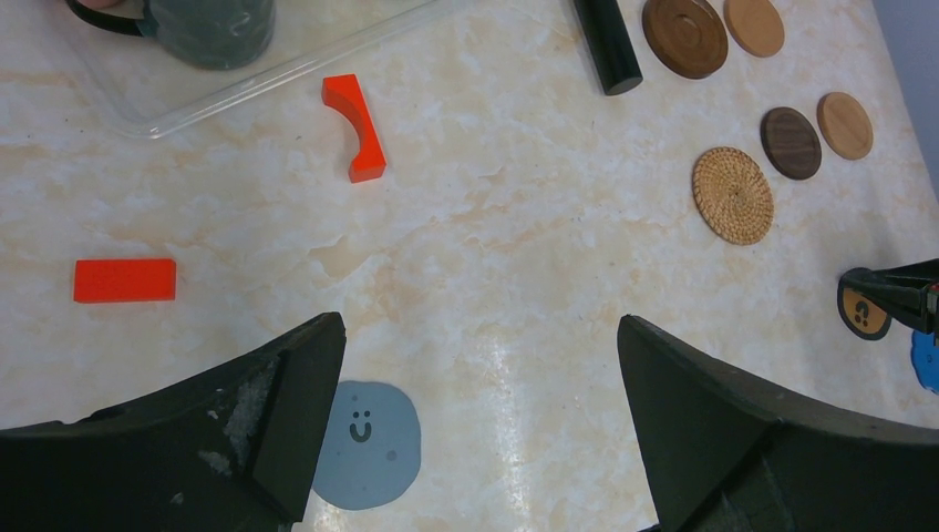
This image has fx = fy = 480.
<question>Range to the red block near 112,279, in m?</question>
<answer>0.289 metres.</answer>
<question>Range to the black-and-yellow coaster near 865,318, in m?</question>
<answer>0.533 metres.</answer>
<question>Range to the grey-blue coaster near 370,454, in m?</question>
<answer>0.328 metres.</answer>
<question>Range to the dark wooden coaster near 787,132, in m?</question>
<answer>0.548 metres.</answer>
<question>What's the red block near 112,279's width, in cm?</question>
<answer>2.6 centimetres.</answer>
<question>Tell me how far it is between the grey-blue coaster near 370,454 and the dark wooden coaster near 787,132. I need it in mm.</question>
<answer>563 millimetres.</answer>
